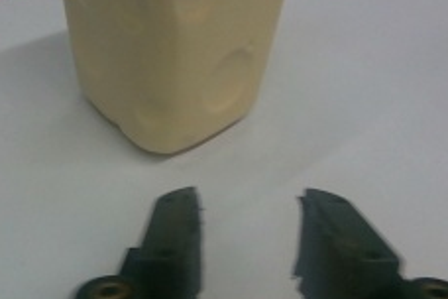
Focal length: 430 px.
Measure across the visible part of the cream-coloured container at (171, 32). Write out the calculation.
Physical size ≈ 9.6 cm
Edge pixels: (75, 63), (264, 63)
Size in the image = 264 − 75 = 189 px
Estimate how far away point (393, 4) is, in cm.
35.2
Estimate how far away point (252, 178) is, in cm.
22.7
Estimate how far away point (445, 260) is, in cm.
21.0
